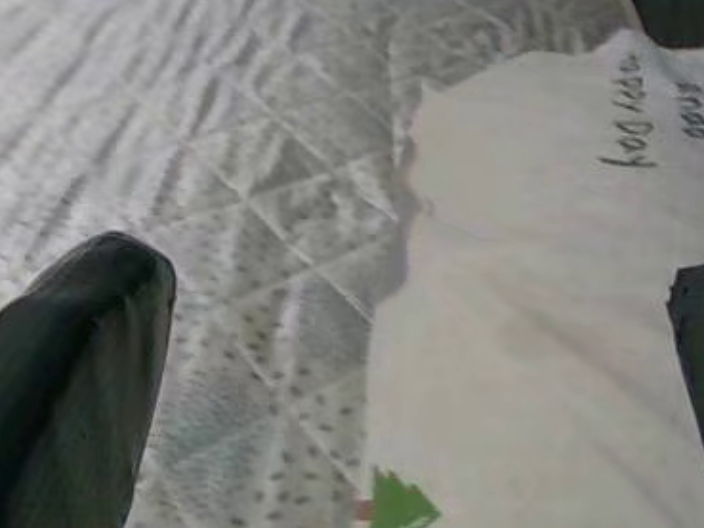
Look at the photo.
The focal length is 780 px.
Of the surface at (613,359) and the surface at (361,65), the lower depth value goes to the surface at (613,359).
The distance from the camera to the surface at (227,81) is 79 centimetres.
Measured from the camera, the surface at (527,262) is 42 centimetres away.
